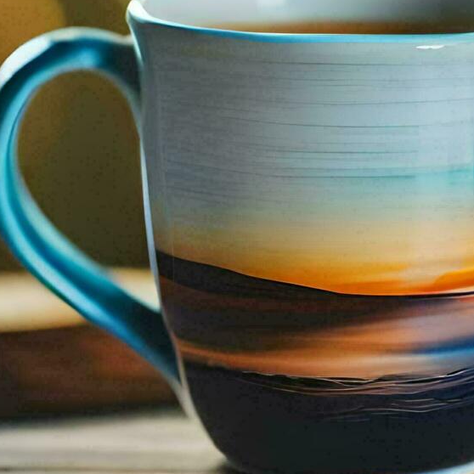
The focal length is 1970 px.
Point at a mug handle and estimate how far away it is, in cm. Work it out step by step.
Location: (25, 209)
Opposite edges: (30, 42), (172, 384)
Apparent size = sqrt((172 - 30)**2 + (384 - 42)**2) = 370 px
Physical size ~ 7.8 cm
Distance = focal length * physical size / apparent size = 1970 * 7.8 / 370 = 41.5 cm
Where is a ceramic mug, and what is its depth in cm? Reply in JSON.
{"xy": [325, 208], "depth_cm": 37.7}
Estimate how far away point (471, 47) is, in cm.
37.1
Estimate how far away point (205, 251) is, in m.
0.389
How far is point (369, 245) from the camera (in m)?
0.377
